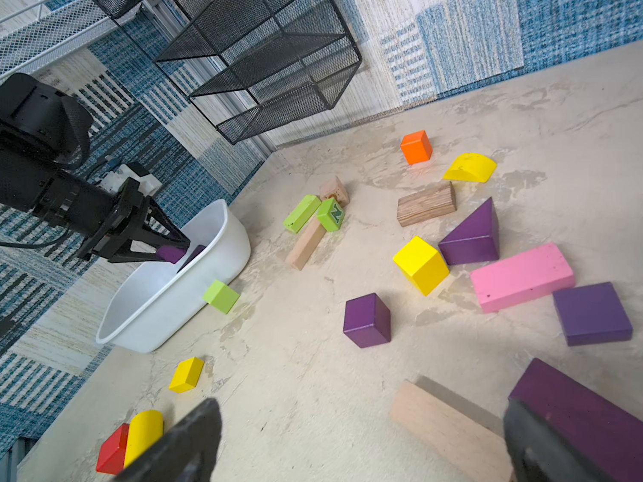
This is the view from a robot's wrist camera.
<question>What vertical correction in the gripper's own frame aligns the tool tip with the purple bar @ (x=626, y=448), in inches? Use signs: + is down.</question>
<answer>1.7</answer>
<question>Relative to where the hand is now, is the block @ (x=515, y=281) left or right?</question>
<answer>right</answer>
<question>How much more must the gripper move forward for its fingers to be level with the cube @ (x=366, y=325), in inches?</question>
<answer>4.6</answer>
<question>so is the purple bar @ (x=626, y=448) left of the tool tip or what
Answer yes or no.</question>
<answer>No</answer>
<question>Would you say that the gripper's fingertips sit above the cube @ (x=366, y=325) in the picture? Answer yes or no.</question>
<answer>No</answer>
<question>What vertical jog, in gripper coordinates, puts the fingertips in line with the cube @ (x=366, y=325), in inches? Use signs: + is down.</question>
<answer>2.3</answer>
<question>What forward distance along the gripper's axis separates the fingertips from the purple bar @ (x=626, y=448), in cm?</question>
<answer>1.9</answer>
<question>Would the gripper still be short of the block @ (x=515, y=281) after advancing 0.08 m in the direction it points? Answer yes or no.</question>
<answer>Yes</answer>
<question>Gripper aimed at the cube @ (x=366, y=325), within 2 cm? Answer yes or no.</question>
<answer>No</answer>
